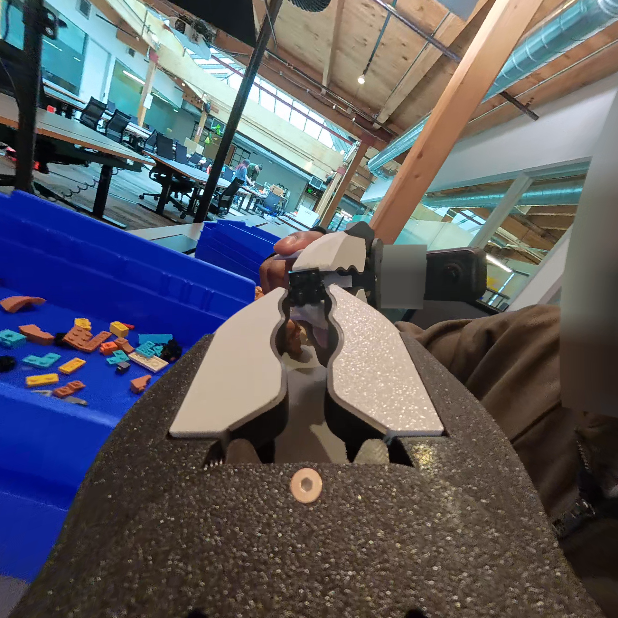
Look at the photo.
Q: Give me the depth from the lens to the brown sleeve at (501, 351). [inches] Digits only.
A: 12.8
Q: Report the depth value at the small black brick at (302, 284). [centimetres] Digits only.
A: 13.1
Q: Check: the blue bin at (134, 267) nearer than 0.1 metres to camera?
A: no
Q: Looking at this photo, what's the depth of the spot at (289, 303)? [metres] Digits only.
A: 0.131
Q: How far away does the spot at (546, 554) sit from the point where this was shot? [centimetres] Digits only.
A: 4.4
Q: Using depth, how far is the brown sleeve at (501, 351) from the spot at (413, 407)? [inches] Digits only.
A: 13.2
